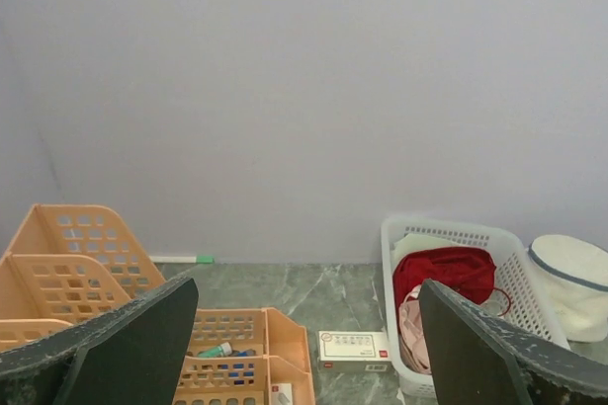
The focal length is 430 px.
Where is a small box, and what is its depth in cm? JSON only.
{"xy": [352, 350], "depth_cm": 65.4}
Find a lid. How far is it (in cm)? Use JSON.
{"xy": [576, 261], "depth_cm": 74.8}
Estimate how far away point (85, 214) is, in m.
0.48
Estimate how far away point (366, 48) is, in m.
0.60
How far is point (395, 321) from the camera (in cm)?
62.8
